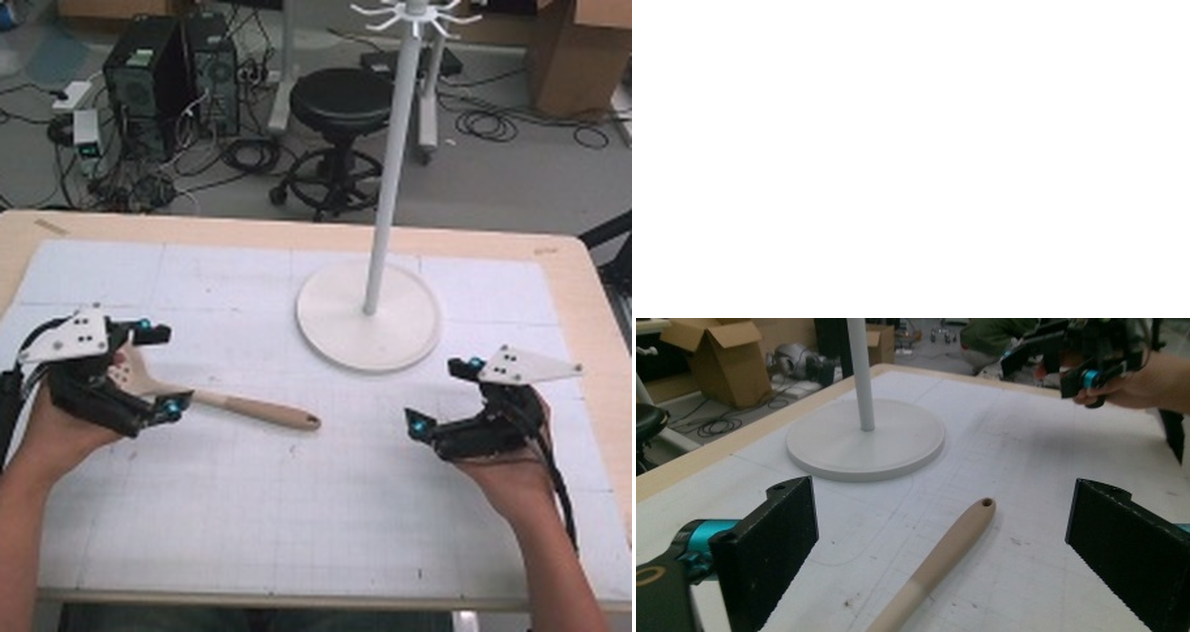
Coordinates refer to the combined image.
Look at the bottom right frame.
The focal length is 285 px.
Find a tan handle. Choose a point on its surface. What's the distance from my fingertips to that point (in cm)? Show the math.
Where the fingertips would meet: at (937, 493), depth ≈ 11.4 cm
Tan handle: at (943, 559), depth ≈ 21.3 cm
Ahead = object depth − fingertip depth = 21.3 − 11.4 = 9.9 cm
Right of the fingertips ≈ 1.3 cm
Down from the fingertips ≈ 5.6 cm
Total distance = √(ahead² + right² + down²) = √(9.9² + 1.3² + 5.6²) = 11.4 cm
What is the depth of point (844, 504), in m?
0.279
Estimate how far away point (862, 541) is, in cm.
24.2
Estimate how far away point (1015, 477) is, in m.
0.322
